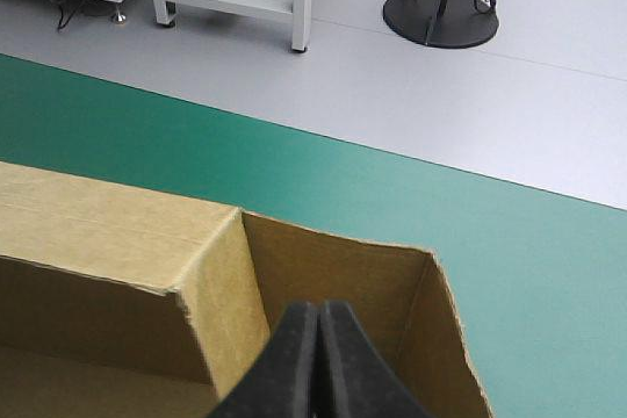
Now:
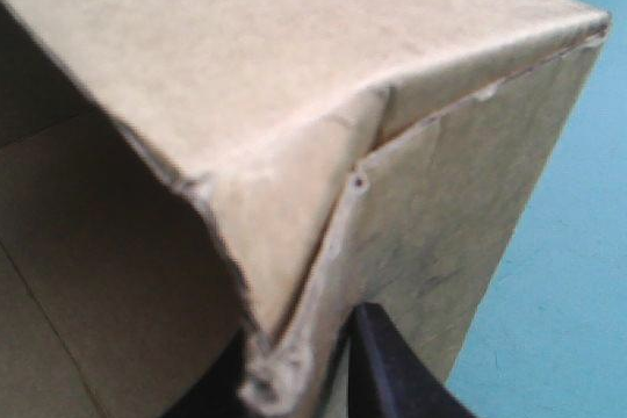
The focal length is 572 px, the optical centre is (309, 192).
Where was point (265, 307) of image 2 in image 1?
moved
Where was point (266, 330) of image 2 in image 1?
moved
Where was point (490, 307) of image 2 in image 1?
hidden
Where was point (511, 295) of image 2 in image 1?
hidden
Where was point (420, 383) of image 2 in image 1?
on the gripper
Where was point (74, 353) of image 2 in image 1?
out of view
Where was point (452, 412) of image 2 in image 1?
on the gripper
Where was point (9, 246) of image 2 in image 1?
out of view
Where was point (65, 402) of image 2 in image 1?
out of view
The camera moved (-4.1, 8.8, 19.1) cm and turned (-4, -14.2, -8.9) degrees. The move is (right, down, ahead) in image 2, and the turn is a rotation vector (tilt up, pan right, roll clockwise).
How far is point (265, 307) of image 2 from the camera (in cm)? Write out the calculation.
In image 1: it moved, so can't triangulate
Estimated depth ≈ 8.1 cm
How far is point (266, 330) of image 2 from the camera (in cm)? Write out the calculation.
In image 1: it moved, so can't triangulate
Estimated depth ≈ 8.1 cm
